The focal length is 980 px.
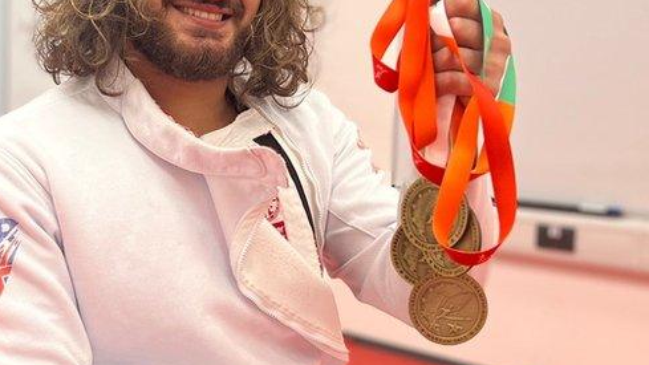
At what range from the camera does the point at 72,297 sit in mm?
1236

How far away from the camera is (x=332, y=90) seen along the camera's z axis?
4852 millimetres

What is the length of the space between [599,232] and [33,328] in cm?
306

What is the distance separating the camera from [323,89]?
4.84m

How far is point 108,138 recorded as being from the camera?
1321 millimetres

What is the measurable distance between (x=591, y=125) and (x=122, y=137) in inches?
116

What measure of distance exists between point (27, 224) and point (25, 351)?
157mm

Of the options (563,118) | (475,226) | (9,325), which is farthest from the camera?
(563,118)

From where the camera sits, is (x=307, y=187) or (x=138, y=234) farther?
(x=307, y=187)

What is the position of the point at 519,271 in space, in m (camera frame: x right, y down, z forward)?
(0.82, 0.38, 4.25)

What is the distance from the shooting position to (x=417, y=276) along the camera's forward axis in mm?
1502

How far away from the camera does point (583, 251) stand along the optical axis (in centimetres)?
394

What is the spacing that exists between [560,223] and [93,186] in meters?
3.00

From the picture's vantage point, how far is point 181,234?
131cm

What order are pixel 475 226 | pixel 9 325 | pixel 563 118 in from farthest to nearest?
pixel 563 118 → pixel 475 226 → pixel 9 325

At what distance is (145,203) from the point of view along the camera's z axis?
1.30 metres

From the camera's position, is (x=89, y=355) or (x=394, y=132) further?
(x=394, y=132)

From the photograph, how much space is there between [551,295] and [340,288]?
1.11m

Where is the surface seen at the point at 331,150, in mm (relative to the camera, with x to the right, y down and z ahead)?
(10, -52, 1621)

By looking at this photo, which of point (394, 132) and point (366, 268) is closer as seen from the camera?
point (366, 268)

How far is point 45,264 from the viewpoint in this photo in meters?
1.20

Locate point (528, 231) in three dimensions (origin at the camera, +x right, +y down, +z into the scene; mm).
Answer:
(835, 202, 4137)

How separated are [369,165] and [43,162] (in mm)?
606
